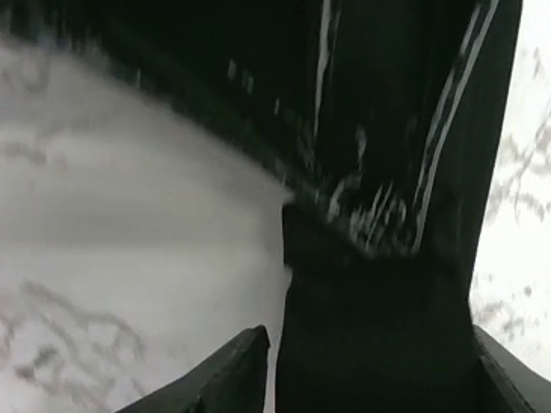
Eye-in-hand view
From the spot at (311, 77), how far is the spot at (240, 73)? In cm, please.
1.2 centimeters
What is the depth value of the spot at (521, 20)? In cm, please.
14.0 centimeters
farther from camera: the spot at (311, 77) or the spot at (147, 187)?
The spot at (147, 187)
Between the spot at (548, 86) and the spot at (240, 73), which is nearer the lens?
The spot at (240, 73)
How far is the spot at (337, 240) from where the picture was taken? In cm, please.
13.5 centimeters
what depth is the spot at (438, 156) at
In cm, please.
11.8 centimeters
